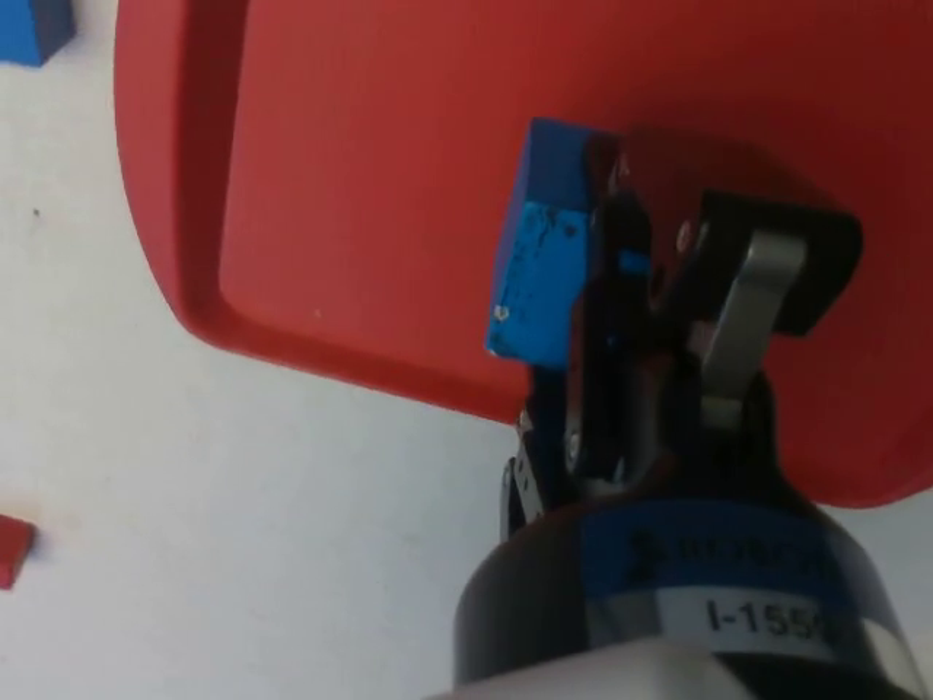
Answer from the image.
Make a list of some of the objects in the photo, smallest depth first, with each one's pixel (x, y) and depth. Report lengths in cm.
1. red tray: [317, 185]; 35.9 cm
2. red block: [16, 537]; 51.2 cm

